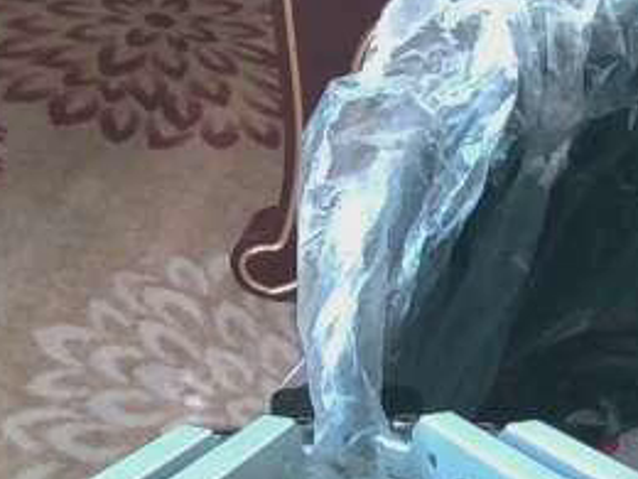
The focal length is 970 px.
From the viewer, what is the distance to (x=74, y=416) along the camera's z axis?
0.748 meters

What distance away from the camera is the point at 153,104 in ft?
3.616

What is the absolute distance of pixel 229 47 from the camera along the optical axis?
124.3 cm

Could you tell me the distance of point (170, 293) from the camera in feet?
2.873

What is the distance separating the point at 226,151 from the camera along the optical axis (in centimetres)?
106.7

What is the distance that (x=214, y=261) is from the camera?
3.026 ft

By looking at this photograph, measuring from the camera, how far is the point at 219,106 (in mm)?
1133

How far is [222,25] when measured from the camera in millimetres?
1284
